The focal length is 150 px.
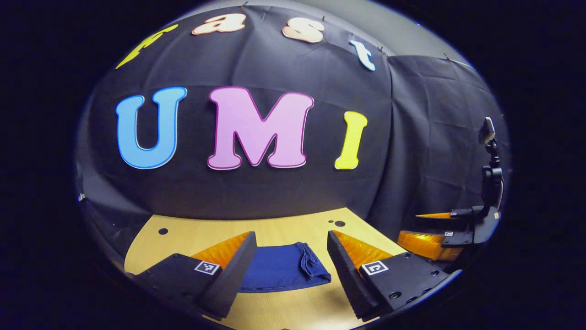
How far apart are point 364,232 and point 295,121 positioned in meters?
0.614

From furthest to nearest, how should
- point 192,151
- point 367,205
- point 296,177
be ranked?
point 367,205 > point 296,177 > point 192,151

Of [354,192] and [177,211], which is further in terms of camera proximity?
[354,192]

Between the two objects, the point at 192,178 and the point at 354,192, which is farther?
the point at 354,192

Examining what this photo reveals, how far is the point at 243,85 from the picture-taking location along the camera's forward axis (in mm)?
367

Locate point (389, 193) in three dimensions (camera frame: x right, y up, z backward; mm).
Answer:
(574, -173, -722)

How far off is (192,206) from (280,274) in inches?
17.38

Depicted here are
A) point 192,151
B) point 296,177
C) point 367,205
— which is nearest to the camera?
point 192,151

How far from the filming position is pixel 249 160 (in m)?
0.467

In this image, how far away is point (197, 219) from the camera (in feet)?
1.787

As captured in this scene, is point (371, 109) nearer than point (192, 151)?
No

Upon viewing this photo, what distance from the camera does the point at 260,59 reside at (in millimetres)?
346

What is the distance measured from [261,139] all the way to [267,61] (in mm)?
309

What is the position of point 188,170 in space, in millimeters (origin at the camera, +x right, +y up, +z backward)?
(-354, -11, -407)

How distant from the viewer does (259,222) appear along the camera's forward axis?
0.613 meters

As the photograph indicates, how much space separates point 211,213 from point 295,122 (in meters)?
0.524

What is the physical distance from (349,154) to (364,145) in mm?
102

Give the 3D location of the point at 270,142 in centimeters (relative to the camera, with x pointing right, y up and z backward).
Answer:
(-7.3, 9.5, -46.6)

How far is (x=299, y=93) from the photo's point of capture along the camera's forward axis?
0.434m

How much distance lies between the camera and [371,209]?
0.811 meters

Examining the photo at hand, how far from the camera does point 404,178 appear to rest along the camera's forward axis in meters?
0.650

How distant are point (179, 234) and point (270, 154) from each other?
21.66 inches

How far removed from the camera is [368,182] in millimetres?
708
